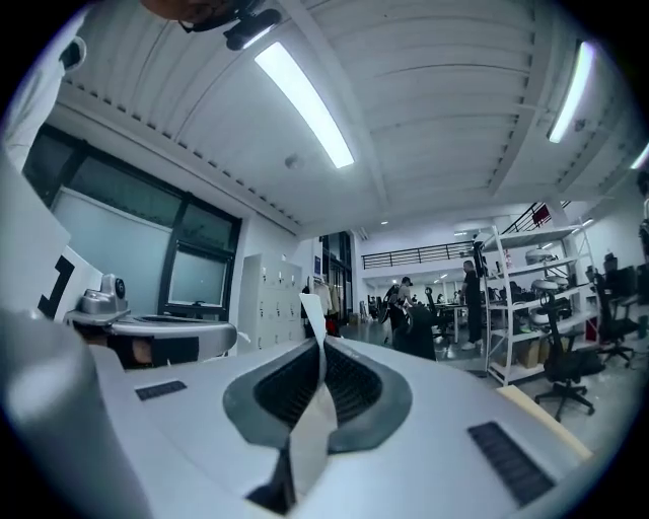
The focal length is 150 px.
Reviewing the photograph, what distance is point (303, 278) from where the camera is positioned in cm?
321.9

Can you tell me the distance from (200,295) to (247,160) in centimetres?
183.9

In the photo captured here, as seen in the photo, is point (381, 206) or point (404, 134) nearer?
point (404, 134)

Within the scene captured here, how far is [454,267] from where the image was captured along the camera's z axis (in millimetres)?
3963

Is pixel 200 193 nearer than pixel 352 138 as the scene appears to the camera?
No

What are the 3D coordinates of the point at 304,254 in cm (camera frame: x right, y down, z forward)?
(-44.2, -14.9, 340.4)

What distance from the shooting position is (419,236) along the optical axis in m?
4.459

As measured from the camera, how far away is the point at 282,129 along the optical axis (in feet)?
4.042

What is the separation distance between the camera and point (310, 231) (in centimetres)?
306.3

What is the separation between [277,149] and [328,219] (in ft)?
5.300

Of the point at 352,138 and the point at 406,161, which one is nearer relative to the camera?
the point at 352,138

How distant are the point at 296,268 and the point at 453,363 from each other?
2.713m

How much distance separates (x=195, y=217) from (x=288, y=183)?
1.422 meters

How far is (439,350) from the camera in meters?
2.091

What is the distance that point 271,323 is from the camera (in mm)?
1808

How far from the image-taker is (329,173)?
6.089 feet

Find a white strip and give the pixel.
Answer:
(312, 427)

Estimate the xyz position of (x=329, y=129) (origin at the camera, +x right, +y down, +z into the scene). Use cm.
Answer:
(3.6, -104.7, 99.4)
